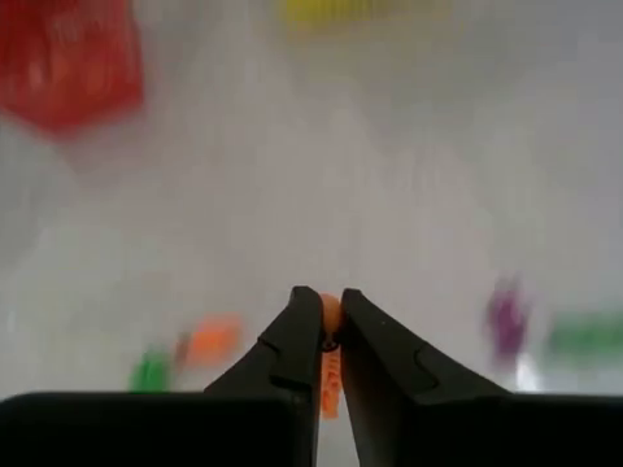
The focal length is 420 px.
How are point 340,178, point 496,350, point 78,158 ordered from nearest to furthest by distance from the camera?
point 496,350 < point 340,178 < point 78,158

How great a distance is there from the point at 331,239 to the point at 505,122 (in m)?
0.134

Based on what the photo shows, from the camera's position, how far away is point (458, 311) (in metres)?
0.221

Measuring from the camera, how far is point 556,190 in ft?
0.798

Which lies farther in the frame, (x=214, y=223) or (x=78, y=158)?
(x=78, y=158)

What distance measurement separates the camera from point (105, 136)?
1.065 ft

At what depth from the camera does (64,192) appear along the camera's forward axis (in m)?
0.309

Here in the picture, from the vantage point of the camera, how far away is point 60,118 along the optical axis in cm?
31.2

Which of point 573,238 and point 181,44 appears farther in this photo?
point 181,44

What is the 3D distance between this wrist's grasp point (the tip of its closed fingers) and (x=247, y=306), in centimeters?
14.0

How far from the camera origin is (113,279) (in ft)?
0.875

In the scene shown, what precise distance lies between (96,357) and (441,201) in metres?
0.230

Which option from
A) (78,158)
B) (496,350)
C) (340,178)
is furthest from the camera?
(78,158)

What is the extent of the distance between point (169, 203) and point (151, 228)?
0.071 ft

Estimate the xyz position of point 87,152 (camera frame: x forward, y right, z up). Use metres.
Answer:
(0.322, -0.179, 0.065)

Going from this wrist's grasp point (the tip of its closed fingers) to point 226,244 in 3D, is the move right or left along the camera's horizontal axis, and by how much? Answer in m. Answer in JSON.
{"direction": "left", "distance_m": 0.059}

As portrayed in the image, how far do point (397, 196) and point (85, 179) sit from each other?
0.233m

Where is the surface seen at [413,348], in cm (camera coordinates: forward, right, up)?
(7.2, 1.7, -2.0)

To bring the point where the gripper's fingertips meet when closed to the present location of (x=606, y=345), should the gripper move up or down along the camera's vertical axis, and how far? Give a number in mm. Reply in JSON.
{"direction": "down", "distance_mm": 33}

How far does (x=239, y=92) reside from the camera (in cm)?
31.5

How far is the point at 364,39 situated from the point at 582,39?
0.146 metres

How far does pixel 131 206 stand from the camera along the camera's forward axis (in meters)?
0.289

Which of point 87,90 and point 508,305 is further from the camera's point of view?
point 87,90

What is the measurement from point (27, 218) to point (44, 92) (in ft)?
0.312

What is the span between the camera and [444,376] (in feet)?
0.203

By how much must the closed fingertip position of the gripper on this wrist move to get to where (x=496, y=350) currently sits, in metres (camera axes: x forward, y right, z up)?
(0.098, 0.085, -0.038)

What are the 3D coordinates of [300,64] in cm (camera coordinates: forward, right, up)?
(31.4, -0.9, 12.7)
